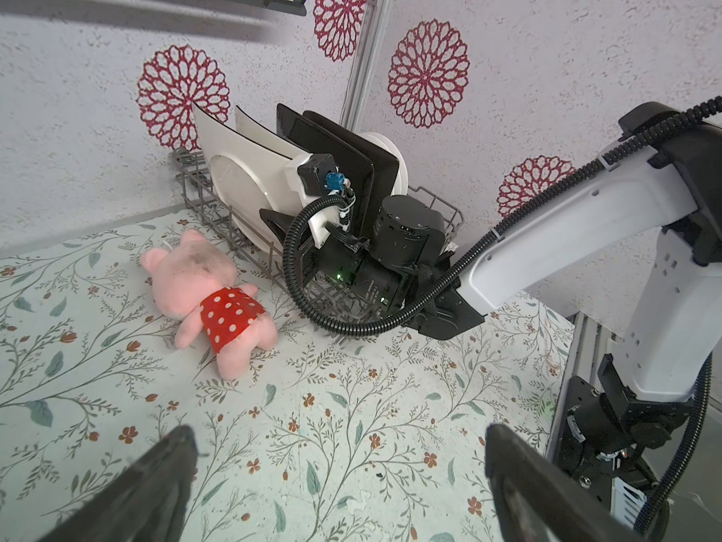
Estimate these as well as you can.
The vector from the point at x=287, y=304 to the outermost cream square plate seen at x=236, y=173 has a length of 20.4 cm.
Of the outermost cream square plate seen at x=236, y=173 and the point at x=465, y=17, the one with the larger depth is the point at x=465, y=17.
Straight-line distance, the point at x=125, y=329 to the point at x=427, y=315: 38.7 cm.
